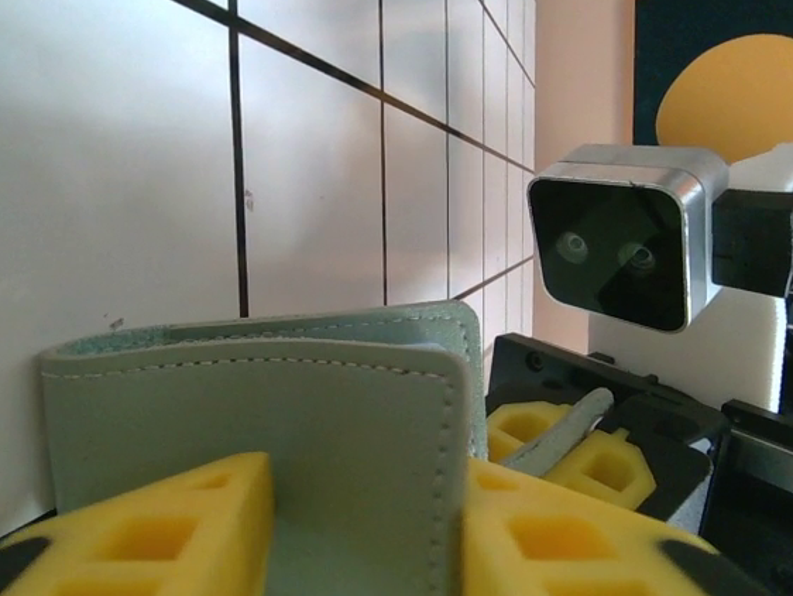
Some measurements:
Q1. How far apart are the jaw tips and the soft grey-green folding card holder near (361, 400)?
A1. Approximately 0.7 inches.

